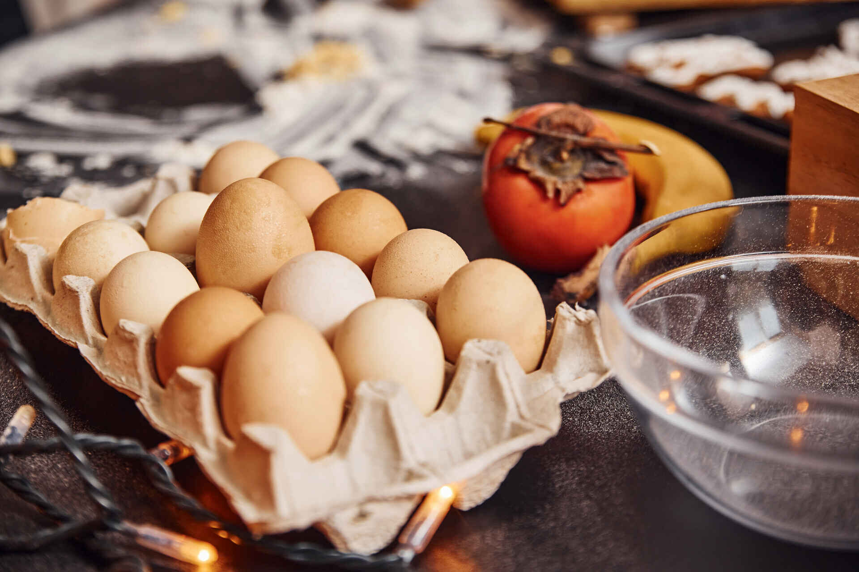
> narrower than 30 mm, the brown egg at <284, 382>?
No.
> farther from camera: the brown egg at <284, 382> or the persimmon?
The persimmon.
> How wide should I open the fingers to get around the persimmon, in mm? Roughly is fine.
69 mm.
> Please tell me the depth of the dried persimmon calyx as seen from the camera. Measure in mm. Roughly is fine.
432 mm.
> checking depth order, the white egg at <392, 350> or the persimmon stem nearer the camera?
The white egg.
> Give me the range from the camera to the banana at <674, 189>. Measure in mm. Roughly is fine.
479 mm.
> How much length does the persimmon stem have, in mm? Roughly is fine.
80 mm.
